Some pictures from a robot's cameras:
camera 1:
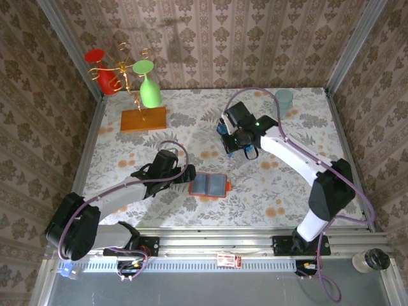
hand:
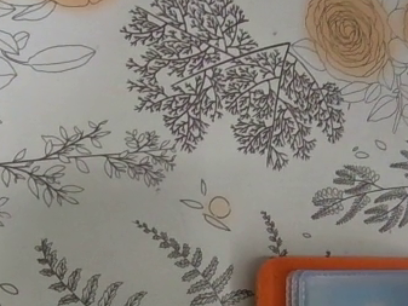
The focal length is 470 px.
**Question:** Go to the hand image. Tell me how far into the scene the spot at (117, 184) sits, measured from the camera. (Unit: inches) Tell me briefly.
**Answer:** Maybe 5.7 inches.

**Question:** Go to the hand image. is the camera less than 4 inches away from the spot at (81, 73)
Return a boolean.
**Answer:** false

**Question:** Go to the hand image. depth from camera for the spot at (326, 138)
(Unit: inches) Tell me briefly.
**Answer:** 6.9 inches.

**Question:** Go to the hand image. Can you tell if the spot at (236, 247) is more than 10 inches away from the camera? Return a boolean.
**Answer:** false

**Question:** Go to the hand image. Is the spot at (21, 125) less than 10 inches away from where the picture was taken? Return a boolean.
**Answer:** true

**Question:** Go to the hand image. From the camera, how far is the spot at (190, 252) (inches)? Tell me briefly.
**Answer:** 5.8 inches.

